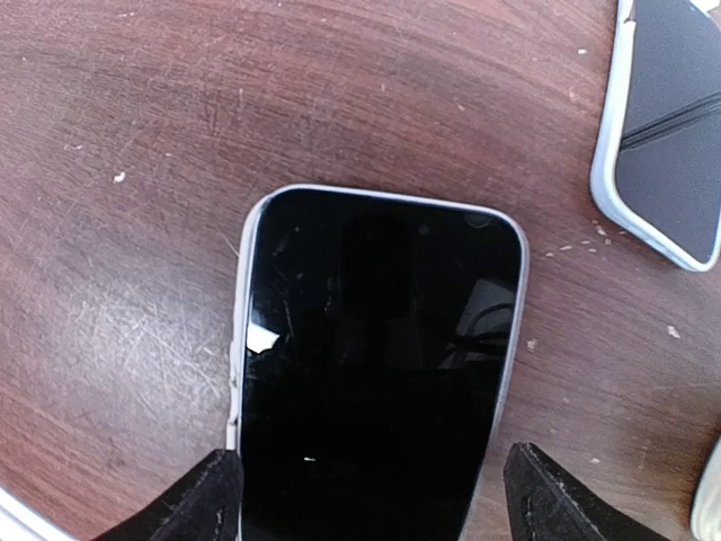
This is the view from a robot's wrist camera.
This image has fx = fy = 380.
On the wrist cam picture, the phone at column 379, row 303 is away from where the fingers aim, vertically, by 4.0 centimetres up.
